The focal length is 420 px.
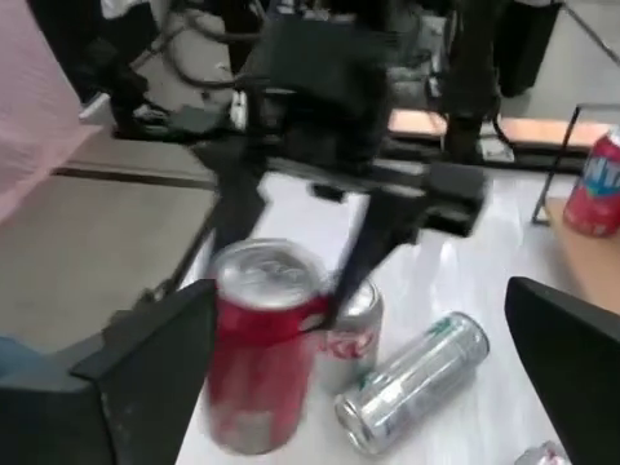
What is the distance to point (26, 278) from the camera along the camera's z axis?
1.645 m

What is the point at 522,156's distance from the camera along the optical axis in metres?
0.694

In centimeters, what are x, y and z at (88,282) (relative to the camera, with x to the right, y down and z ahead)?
(-84.1, 18.9, 161.5)

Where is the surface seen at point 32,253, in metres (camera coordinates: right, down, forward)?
(-1.138, 0.087, 1.748)

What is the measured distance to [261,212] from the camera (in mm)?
247

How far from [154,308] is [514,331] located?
9.0cm

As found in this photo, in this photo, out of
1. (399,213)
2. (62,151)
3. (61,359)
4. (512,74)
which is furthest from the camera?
(512,74)

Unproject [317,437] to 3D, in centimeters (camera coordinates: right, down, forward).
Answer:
(0.7, 19.1, 38.9)

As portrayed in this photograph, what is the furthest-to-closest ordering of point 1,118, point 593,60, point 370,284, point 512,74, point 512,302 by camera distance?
point 593,60 → point 512,74 → point 1,118 → point 370,284 → point 512,302

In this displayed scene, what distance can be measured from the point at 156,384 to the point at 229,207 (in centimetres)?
17.2

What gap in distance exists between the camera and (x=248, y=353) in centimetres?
19.5

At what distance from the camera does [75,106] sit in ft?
7.710

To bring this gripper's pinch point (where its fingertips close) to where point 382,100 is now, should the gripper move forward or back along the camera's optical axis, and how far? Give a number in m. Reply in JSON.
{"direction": "forward", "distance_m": 0.083}

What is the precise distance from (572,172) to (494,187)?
14.6cm

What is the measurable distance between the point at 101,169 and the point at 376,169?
89.78 inches

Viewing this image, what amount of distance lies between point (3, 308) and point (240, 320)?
68.67 inches

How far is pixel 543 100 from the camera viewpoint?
2.686 metres

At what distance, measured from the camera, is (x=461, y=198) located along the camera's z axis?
0.650ft

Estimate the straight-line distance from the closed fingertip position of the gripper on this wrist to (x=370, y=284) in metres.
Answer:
0.259

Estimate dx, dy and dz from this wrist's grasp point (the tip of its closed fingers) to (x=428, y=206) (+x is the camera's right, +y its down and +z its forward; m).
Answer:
(0.043, -0.031, 0.092)

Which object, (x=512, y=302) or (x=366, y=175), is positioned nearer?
(x=512, y=302)

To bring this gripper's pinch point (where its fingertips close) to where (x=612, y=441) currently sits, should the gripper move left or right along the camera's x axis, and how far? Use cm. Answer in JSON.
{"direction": "right", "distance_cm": 4.2}

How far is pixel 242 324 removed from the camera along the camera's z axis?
19.1 centimetres

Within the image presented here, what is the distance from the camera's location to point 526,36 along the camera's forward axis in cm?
246.1

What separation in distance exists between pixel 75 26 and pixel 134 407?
280.1 cm

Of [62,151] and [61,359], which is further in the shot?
[62,151]

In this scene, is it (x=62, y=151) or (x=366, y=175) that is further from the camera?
(x=62, y=151)
